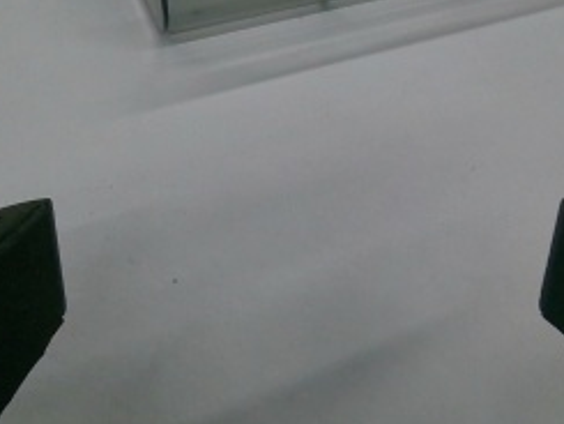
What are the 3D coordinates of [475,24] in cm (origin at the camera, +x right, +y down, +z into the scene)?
(7.1, -6.9, 18.4)

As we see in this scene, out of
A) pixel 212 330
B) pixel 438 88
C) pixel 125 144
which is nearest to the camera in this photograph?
pixel 212 330

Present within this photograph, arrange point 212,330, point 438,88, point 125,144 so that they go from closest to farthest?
point 212,330, point 125,144, point 438,88

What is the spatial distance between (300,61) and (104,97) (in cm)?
6.4

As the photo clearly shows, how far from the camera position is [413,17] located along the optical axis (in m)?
0.182

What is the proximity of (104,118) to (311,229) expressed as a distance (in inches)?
2.73

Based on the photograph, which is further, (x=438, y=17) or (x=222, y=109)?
(x=438, y=17)

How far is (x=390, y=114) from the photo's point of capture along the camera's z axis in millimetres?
159

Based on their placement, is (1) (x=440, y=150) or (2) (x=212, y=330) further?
(1) (x=440, y=150)

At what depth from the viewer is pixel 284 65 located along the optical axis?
6.46 inches

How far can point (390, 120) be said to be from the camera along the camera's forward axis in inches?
6.22

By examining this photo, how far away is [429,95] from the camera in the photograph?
0.165m

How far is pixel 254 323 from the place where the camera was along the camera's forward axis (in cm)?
12.3

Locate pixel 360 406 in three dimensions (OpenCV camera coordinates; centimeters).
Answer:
(1.8, 4.5, 11.7)

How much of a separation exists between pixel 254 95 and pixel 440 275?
77 mm

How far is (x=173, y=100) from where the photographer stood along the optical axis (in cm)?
15.3

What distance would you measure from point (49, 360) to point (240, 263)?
50 mm

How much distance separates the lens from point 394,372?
0.121m

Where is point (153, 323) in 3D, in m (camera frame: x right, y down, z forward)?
(-0.031, 0.027, 0.120)

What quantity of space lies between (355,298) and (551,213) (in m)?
0.067

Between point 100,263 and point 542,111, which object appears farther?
point 542,111

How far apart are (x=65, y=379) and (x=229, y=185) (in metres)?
0.064

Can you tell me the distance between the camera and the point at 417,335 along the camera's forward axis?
0.415ft
